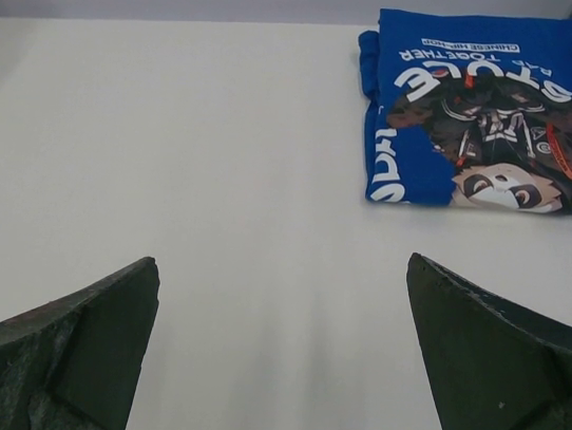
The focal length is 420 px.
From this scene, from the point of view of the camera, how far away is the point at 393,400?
0.247 meters

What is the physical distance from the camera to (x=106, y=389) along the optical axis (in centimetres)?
10.6

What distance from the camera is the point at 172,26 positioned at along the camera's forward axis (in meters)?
0.498

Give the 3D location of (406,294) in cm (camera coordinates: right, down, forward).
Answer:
(8.4, 5.5, 28.7)

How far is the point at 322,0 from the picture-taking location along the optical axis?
0.494 meters

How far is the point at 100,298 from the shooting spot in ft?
0.339

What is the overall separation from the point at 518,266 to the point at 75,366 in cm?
29.8

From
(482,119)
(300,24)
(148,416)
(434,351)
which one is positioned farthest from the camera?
(300,24)

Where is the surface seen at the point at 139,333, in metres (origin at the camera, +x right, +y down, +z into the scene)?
(-0.045, 0.037, 0.129)

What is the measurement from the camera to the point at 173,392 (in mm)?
254

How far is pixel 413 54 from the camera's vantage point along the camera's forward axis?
378 millimetres

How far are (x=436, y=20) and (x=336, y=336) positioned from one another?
1.094ft

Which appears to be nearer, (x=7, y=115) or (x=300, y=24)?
(x=7, y=115)

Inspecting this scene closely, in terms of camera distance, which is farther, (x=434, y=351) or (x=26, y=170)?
(x=26, y=170)

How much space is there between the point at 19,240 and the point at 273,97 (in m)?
0.255

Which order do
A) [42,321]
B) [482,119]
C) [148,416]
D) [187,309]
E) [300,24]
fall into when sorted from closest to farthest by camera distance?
[42,321] → [148,416] → [187,309] → [482,119] → [300,24]

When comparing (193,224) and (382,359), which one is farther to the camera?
(193,224)

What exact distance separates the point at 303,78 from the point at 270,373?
299mm

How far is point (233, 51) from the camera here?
0.464 metres

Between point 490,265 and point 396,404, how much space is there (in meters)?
0.124

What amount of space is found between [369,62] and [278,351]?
0.290 m

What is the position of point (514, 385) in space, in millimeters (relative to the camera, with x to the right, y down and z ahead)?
(45, 34, 80)

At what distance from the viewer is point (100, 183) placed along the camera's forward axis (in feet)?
1.162
